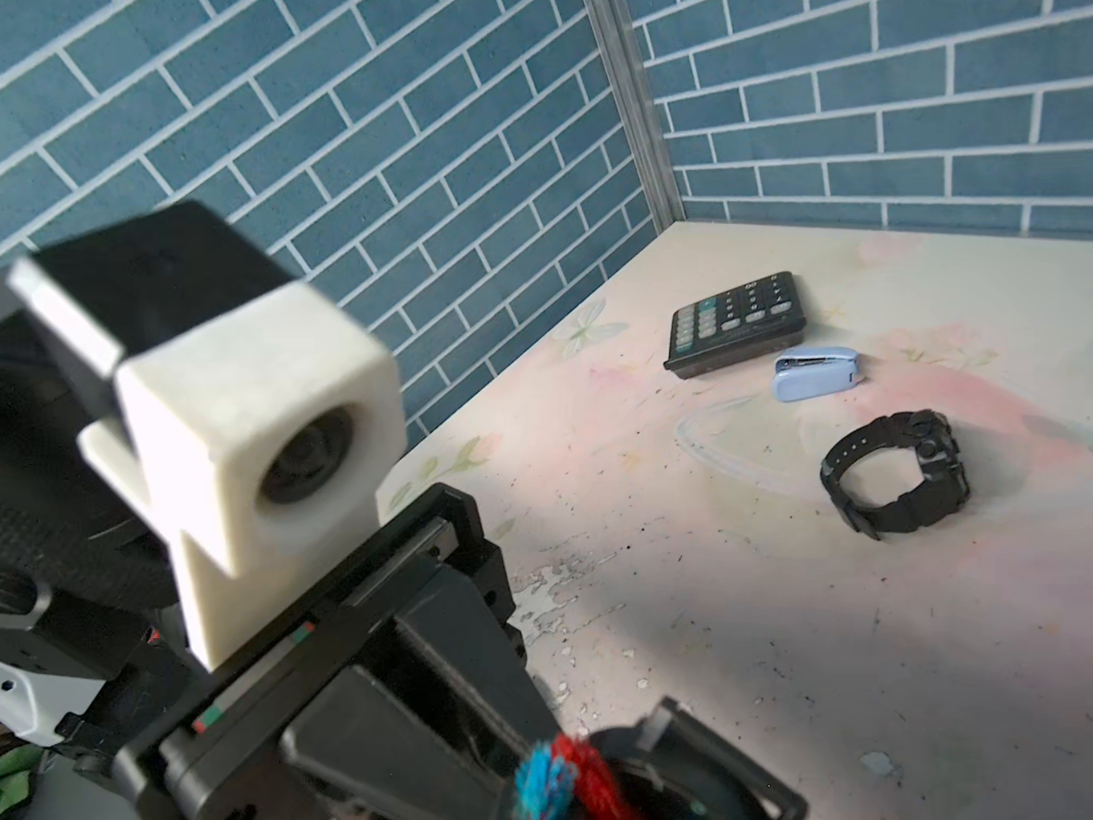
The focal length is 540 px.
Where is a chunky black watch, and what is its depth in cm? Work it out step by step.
Location: (913, 429)
Edge pixels: (872, 422), (916, 529)
Size in the image = √((916 − 872)² + (529 − 422)²) = 116 px
True size ≈ 7.7 cm
Distance = focal length × true size ÷ size in the image = 540 × 7.7 ÷ 116 = 35.8 cm
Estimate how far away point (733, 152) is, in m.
0.66
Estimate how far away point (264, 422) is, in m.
0.07
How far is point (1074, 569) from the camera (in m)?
0.28
